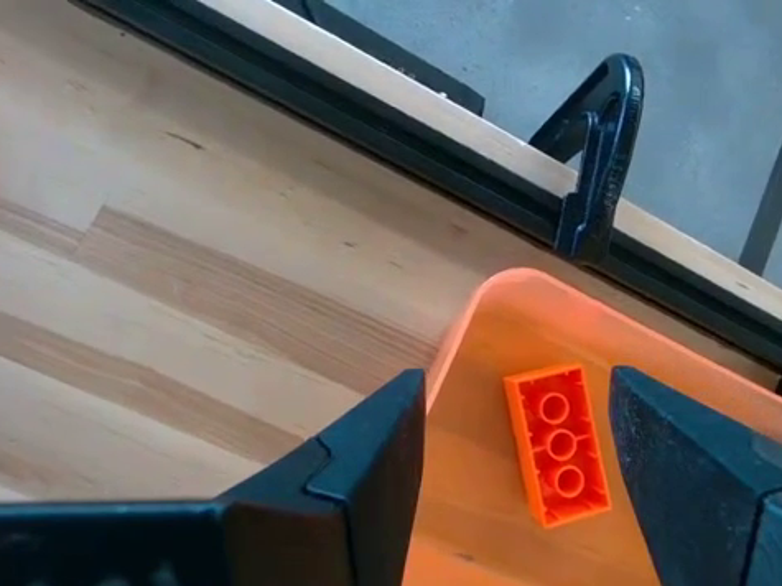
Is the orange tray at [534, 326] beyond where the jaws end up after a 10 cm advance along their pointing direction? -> Yep
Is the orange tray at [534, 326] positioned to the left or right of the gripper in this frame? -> right
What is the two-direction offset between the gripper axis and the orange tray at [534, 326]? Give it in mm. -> 18 to the right; 47 down
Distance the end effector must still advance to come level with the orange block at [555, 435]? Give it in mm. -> 105
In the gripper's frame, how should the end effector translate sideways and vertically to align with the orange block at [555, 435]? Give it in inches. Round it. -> 1 to the right; 3 down
